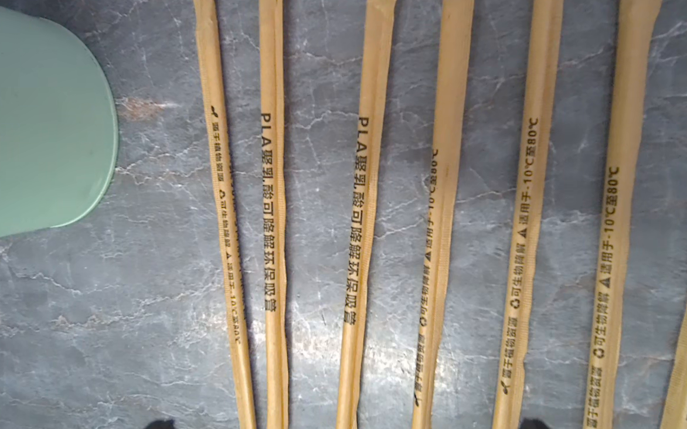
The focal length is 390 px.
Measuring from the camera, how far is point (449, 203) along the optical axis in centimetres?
17.0

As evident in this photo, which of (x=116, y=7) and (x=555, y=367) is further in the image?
(x=116, y=7)

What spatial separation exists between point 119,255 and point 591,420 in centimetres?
24.2

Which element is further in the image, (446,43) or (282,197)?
(282,197)

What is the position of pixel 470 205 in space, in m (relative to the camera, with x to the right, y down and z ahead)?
(0.055, -0.004, 0.172)

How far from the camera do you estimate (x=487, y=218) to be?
6.73 inches

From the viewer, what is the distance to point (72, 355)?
0.768 feet

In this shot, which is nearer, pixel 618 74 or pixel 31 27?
pixel 618 74

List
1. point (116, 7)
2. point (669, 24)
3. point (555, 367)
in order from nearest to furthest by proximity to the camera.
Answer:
point (669, 24)
point (555, 367)
point (116, 7)

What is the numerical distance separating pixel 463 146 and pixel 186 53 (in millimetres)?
137

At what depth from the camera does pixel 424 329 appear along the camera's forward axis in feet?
0.580

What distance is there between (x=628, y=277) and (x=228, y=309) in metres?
0.180

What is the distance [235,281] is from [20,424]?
0.192 metres

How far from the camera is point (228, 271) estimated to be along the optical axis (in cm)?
19.7

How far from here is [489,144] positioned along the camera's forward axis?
16.7cm

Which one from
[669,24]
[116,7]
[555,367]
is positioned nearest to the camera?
[669,24]

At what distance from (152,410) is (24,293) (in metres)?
0.103

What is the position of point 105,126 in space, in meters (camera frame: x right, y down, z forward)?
(-0.120, -0.041, 0.198)

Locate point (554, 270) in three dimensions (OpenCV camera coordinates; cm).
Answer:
(8.9, 2.2, 16.8)

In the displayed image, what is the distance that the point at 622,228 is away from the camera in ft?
0.519

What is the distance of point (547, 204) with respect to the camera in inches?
6.49

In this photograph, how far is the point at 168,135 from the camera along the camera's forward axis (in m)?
0.200

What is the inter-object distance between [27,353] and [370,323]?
21.8cm
